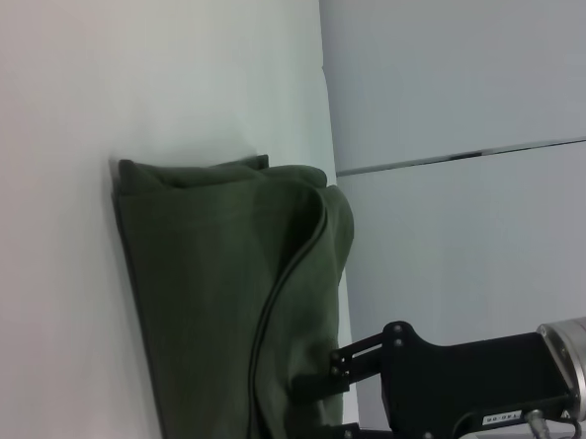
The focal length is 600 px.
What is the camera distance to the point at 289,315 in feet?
1.10

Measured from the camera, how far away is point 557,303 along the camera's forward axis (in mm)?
779

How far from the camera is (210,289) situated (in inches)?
11.06

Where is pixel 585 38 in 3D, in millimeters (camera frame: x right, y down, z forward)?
(384, -238, 805)

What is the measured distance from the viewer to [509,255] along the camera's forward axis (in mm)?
799

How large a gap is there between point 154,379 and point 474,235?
614mm

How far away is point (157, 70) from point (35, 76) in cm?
11.0

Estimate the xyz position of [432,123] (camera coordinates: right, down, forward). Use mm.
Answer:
(194, -134, 846)

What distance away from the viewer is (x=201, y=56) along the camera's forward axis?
39.9cm

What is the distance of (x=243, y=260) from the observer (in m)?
0.30

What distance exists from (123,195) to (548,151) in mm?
677

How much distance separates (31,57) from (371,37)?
0.72 meters

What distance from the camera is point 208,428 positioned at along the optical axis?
282 mm

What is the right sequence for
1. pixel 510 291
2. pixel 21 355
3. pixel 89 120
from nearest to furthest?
pixel 21 355, pixel 89 120, pixel 510 291

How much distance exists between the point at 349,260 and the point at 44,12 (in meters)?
0.66

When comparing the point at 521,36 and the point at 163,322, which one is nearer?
the point at 163,322

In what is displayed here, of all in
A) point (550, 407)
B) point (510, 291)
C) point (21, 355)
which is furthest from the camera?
point (510, 291)

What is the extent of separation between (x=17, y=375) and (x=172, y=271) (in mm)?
85

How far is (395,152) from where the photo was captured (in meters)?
0.85

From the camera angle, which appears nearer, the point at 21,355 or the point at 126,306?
the point at 21,355

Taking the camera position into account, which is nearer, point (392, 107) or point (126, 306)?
point (126, 306)

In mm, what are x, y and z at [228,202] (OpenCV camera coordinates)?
(-31, -8, 294)

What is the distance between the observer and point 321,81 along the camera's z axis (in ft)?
2.76
